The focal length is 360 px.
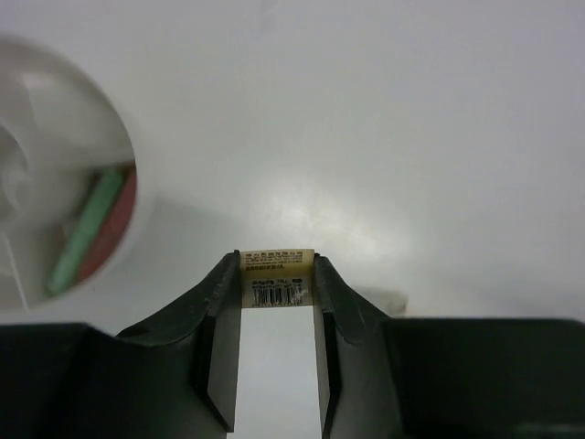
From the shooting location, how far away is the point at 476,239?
13.99 inches

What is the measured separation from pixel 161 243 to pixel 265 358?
13.4cm

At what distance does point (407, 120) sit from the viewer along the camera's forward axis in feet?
1.091

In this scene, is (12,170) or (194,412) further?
(12,170)

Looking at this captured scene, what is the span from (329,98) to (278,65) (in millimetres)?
52

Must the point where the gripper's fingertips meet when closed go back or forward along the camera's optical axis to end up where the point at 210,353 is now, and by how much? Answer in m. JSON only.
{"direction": "back", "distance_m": 0.062}

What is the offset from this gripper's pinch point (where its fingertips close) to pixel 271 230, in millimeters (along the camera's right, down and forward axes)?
(-15, -10, 161)

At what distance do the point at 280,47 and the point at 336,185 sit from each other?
0.128 m

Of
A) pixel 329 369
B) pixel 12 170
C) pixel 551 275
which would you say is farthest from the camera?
pixel 551 275

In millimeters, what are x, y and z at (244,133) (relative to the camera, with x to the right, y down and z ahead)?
(-43, -73, 301)

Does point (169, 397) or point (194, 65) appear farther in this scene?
point (194, 65)

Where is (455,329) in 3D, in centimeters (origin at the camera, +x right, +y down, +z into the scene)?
(1.5, 1.0, 3.4)

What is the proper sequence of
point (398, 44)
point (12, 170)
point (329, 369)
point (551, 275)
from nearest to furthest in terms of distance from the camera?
point (329, 369) < point (12, 170) < point (398, 44) < point (551, 275)

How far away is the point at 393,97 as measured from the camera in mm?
328

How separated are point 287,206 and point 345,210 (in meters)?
0.054

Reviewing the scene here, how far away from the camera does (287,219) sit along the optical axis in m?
0.313

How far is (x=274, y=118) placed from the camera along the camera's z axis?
0.306 m

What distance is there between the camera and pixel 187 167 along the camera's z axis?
293 mm

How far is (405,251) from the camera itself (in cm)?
33.9

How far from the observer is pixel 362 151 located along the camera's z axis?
32.5 centimetres

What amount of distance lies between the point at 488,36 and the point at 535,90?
0.075 metres

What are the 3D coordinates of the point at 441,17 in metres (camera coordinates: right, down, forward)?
(0.137, -0.191, 0.335)

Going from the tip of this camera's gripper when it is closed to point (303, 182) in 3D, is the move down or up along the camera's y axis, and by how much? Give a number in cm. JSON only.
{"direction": "up", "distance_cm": 5.1}

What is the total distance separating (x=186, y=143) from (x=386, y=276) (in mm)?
213

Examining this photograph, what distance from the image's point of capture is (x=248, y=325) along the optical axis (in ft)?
1.020

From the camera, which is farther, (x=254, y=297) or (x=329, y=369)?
(x=254, y=297)

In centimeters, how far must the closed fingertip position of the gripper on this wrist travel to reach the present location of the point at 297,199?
16.9
